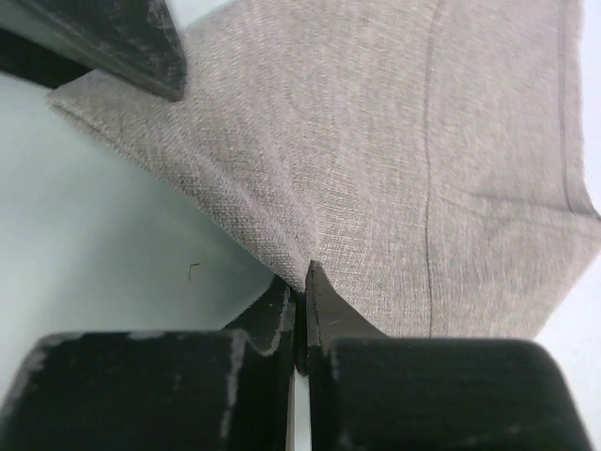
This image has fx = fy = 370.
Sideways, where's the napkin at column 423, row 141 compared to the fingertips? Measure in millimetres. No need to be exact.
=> right by 70mm
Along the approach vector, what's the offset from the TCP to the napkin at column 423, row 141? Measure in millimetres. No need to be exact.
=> about 88mm
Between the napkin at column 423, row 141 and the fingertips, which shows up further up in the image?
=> the napkin at column 423, row 141
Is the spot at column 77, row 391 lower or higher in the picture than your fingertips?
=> lower
